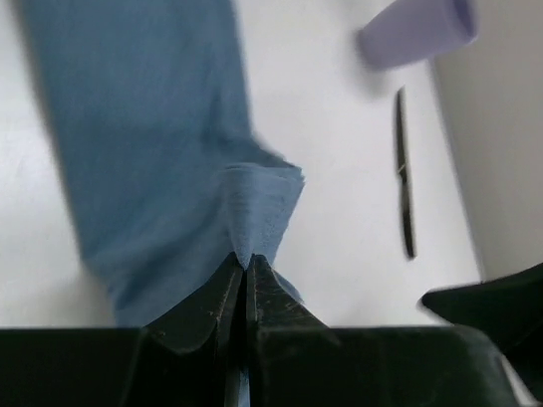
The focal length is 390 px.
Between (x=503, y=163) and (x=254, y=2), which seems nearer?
(x=254, y=2)

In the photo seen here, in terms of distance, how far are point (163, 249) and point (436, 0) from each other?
34.5 centimetres

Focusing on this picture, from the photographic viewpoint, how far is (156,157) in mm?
269

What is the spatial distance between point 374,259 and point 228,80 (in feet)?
0.813

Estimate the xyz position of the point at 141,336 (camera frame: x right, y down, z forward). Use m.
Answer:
(-0.012, 0.013, 0.036)

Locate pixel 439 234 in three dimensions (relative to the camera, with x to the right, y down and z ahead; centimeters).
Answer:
(23.8, 4.4, 55.4)

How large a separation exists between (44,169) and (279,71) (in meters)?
0.236

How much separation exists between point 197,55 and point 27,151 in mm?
146

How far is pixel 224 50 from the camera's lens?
323 millimetres

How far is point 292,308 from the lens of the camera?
0.294 ft

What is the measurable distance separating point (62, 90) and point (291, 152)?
201 mm

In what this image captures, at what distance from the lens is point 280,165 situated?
1.134 feet

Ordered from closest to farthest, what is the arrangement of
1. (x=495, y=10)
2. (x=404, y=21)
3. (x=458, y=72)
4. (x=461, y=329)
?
1. (x=461, y=329)
2. (x=404, y=21)
3. (x=495, y=10)
4. (x=458, y=72)

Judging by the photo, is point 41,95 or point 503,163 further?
point 503,163

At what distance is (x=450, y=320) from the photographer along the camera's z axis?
0.862ft

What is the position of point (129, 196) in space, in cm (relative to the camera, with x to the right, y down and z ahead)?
(-9.3, -0.4, 25.2)

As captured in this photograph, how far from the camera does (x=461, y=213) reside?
2.031 ft

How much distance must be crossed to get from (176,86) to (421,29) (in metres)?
0.261

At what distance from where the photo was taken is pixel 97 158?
0.241m

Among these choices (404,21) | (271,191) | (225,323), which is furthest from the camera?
(404,21)

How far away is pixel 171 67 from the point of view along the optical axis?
0.937 ft

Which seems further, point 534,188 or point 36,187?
point 534,188

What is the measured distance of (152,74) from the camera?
0.273 metres
